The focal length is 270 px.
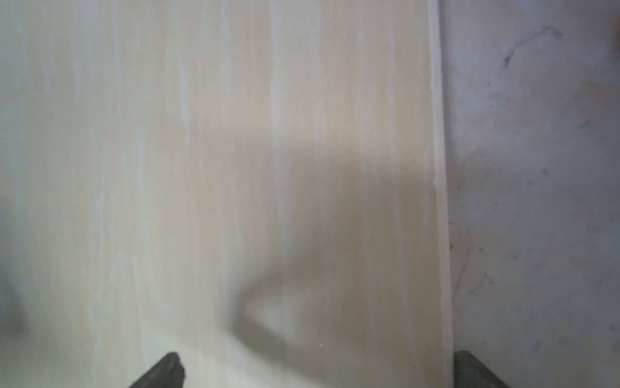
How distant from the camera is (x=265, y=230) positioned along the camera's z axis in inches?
4.08

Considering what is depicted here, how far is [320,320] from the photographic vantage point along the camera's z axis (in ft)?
0.316

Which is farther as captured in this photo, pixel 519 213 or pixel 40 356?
pixel 40 356

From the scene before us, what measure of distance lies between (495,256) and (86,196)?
17.6 centimetres

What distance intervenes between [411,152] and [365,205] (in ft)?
0.075

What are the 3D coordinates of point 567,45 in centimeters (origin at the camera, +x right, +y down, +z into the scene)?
(7.9, -4.2, 8.2)

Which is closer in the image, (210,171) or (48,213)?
(210,171)

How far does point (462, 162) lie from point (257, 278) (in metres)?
0.084

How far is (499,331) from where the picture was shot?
0.286 ft

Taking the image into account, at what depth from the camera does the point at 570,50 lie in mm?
81

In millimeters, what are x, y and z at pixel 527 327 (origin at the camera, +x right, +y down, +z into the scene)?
(72, 41, 85)

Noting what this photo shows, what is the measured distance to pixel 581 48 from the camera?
0.081 meters

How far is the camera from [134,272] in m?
0.122

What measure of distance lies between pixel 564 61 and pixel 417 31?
0.045 meters

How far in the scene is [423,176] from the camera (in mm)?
91

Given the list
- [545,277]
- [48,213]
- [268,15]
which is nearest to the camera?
[545,277]

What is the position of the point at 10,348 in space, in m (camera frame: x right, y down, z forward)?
(-0.167, 0.080, 0.152)

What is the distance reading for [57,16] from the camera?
14.0 centimetres

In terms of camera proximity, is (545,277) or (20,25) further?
(20,25)

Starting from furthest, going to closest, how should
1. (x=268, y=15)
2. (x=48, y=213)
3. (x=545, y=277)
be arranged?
(x=48, y=213), (x=268, y=15), (x=545, y=277)

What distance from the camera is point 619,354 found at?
0.077 m

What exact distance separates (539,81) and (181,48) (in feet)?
0.433
